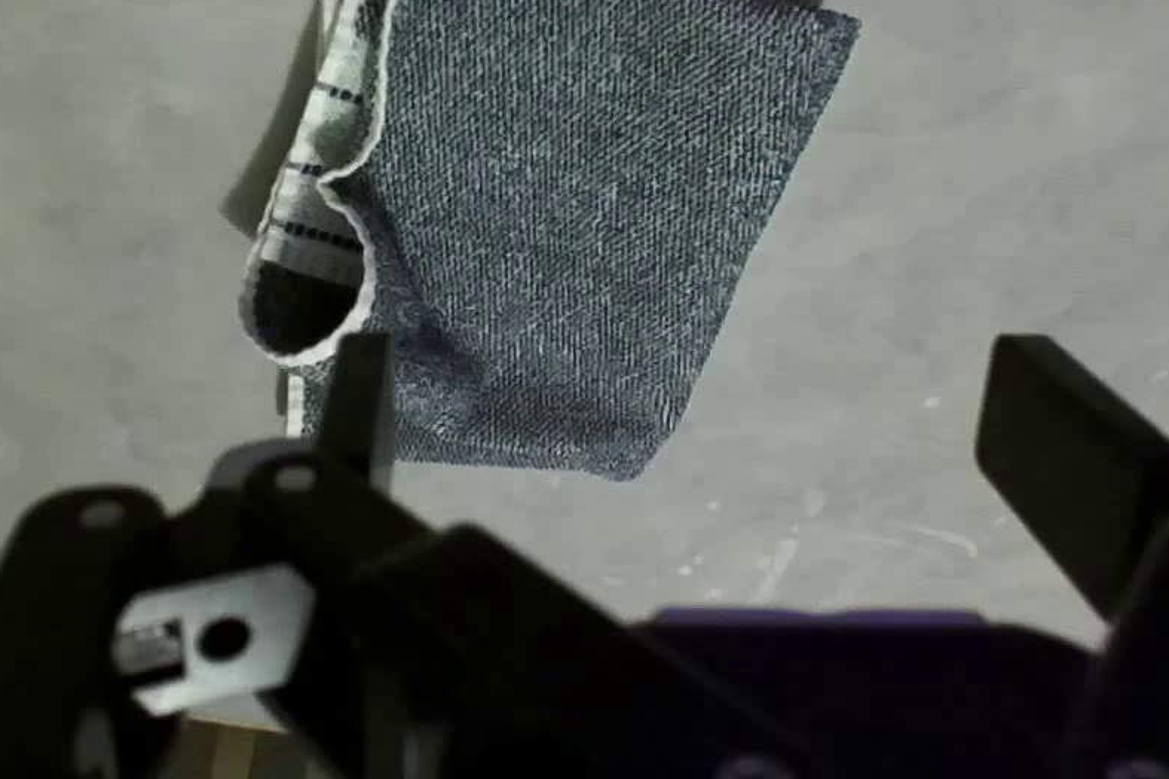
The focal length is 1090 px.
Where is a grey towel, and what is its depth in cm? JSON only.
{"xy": [566, 104], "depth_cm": 44.0}
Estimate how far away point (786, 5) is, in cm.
41.7
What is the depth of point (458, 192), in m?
0.460
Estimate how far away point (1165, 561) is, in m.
0.094
